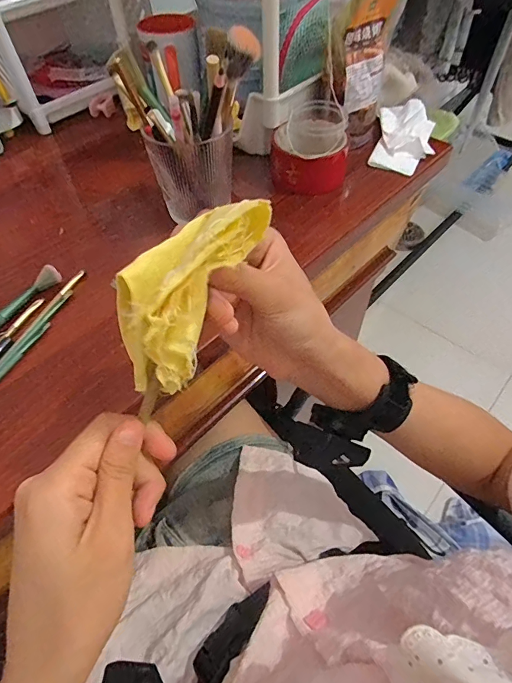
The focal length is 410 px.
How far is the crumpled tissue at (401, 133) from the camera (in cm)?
53.6
